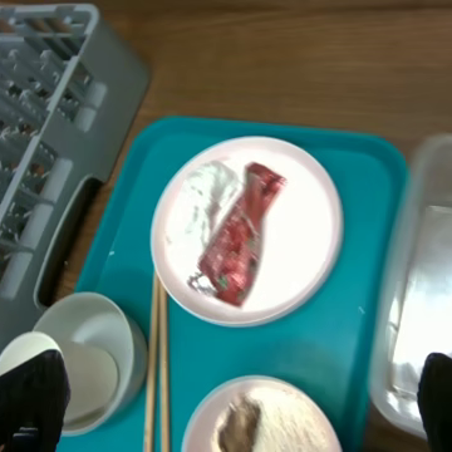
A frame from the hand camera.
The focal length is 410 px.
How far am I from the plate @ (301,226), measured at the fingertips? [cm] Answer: About 28.8 centimetres
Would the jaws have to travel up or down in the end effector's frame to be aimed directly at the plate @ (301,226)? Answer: Down
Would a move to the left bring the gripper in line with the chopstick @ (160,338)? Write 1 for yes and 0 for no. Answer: 1
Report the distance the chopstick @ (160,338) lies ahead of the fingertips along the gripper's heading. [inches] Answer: About 9.3 inches
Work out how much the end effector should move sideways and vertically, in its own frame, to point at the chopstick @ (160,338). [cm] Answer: Left by 8.0 centimetres; down by 19.0 centimetres
